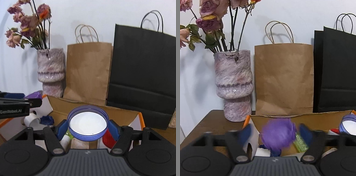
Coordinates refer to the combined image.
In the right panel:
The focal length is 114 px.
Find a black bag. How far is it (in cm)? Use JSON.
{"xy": [344, 72], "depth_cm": 31.4}
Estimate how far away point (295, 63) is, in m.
0.352
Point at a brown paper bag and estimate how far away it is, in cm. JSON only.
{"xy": [284, 78], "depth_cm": 36.6}
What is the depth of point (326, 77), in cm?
32.0
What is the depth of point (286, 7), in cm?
33.2
